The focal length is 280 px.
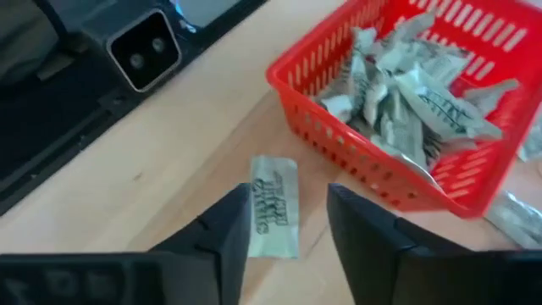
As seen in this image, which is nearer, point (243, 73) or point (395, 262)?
point (395, 262)

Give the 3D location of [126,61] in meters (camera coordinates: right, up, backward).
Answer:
(-0.086, 0.054, -0.166)

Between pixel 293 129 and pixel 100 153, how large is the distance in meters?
0.126

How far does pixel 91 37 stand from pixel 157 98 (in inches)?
2.18

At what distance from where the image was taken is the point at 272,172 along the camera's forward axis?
6.77 inches

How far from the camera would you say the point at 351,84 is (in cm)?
15.7

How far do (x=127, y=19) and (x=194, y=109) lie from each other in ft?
0.217

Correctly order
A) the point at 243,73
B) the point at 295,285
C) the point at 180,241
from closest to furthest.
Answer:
1. the point at 180,241
2. the point at 295,285
3. the point at 243,73

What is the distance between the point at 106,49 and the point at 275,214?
0.133 metres

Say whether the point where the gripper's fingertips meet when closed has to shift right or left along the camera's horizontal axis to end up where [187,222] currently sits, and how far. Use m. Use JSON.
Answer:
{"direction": "left", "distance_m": 0.058}

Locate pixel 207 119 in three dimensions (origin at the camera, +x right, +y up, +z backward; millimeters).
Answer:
(-42, 22, -192)

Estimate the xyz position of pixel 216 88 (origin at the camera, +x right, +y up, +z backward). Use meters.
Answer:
(-0.039, 0.047, -0.204)

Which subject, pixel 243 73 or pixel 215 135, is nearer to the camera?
pixel 215 135

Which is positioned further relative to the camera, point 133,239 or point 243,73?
point 243,73

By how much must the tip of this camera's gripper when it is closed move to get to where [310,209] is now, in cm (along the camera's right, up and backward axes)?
(1.4, -1.6, -5.5)

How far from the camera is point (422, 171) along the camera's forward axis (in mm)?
115

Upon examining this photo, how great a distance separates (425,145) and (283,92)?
0.086m

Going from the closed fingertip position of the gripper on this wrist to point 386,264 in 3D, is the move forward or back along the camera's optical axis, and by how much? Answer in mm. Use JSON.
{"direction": "back", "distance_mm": 42}

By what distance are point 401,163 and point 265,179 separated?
0.260 feet

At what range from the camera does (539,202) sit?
168 mm

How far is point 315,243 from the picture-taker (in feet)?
0.509

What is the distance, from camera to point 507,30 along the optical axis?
0.576 ft

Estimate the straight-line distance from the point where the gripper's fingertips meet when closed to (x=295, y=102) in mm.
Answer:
52

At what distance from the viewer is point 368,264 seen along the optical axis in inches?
2.96

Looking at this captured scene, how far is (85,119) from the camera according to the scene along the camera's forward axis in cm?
18.8

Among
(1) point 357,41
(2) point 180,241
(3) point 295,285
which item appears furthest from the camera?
(1) point 357,41

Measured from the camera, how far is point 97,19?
0.517ft
